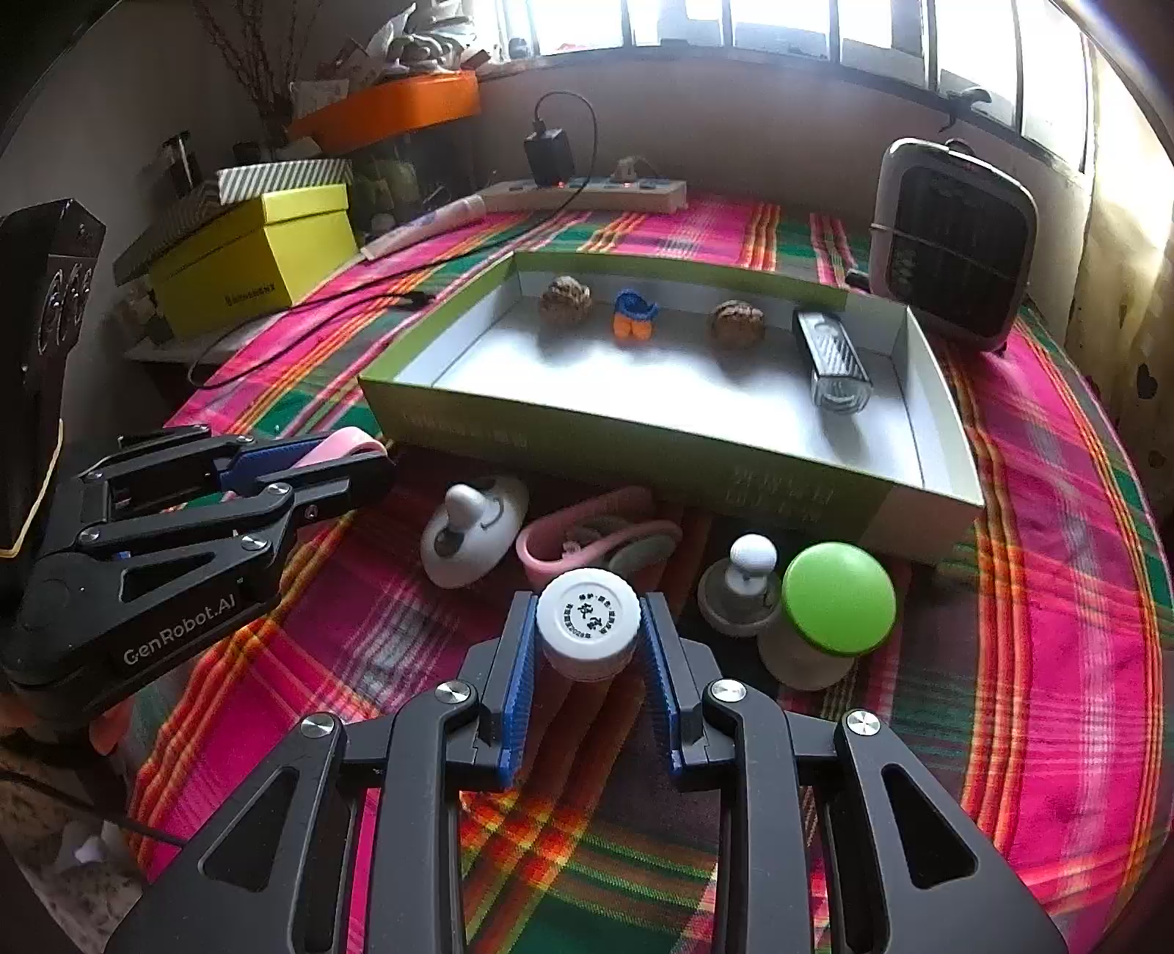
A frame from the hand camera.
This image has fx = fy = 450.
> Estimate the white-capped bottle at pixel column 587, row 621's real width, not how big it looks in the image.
2.6 cm
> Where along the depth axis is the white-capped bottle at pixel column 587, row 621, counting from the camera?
10.9 cm
